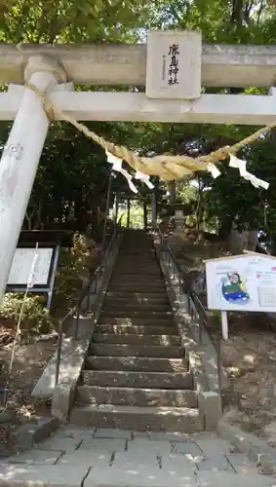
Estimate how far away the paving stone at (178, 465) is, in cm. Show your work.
Edges: (161, 464), (194, 464)
Actual span ~ 35.1 cm
Span in the image = 194 - 161 = 33 px
Focal length ~ 420 px
Distance = focal length * actual span / span in the image = 420 * 35.1 / 33 = 446.7 cm
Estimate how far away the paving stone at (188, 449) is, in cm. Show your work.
Edges: (171, 447), (202, 450)
Actual span ~ 38.2 cm
Span in the image = sqrt((202 - 171)**2 + (450 - 447)**2) = 31 px
Distance = focal length * actual span / span in the image = 420 * 38.2 / 31 = 517.5 cm
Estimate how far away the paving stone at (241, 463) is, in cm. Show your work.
Edges: (227, 453), (252, 474)
Actual span ~ 35.4 cm
Span in the image = sqrt((252 - 227)**2 + (474 - 453)**2) = 33 px
Distance = focal length * actual span / span in the image = 420 * 35.4 / 33 = 450.5 cm
